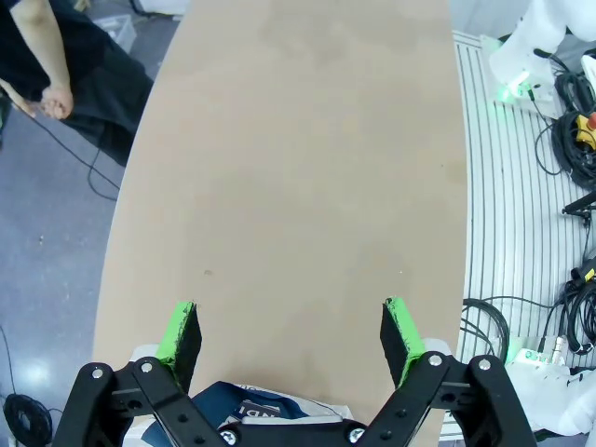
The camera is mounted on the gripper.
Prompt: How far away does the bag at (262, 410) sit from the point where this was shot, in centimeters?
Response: Around 33.7 cm.

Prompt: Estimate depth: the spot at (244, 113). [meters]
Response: Somewhere near 0.563 m.

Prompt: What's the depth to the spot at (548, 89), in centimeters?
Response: About 68.5 cm.

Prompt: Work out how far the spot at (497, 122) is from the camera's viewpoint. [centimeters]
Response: 73.0 cm from the camera.

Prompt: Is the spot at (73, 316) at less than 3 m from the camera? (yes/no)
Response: yes

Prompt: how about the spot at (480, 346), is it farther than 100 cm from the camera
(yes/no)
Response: no

